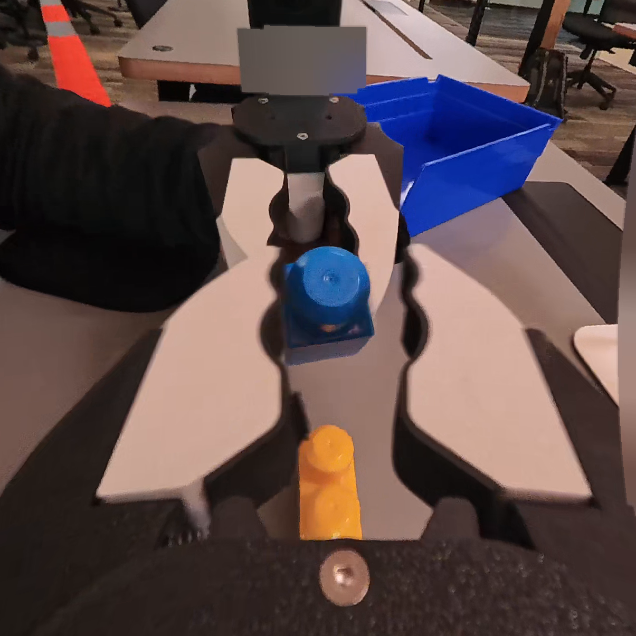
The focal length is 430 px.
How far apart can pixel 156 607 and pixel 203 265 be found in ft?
1.199

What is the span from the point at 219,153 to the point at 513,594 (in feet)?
0.683

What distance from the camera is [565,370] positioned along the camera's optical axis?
8.1 centimetres

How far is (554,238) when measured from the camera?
498 mm

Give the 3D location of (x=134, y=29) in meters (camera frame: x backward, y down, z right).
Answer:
(-3.770, -2.671, -1.659)

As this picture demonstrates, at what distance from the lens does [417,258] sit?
4.53 inches

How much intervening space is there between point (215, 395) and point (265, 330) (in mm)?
21

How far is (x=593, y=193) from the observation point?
59.1 cm

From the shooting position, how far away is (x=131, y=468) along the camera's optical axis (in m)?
0.070

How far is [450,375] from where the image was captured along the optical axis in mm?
82

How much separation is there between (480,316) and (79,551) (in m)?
0.082

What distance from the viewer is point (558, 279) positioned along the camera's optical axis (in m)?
0.440

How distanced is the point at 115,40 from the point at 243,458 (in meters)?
4.454

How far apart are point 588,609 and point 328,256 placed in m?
0.107

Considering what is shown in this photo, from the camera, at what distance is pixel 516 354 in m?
0.085

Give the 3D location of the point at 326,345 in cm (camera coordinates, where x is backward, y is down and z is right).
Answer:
(-15.0, 0.8, 0.4)

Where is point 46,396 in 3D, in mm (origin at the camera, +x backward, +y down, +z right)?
(-313, 51, -185)

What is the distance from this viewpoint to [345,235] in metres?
0.186
